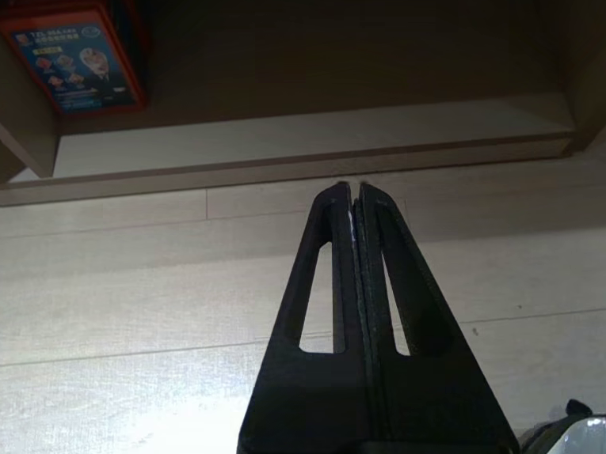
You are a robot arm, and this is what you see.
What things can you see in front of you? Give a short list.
Gripper fingers, floor, shelf, printed box
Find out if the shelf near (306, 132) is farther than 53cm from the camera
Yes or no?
Yes.
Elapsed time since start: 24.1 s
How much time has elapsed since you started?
24.1 s
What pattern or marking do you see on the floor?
The floor has thin seam lines dividing it into planks.
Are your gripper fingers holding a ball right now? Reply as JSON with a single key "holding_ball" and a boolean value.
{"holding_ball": false}
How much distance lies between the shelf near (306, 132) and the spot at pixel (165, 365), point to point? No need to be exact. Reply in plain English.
Roughly 38cm in a straight line.
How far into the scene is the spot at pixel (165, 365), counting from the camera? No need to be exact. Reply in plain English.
70cm from the camera.
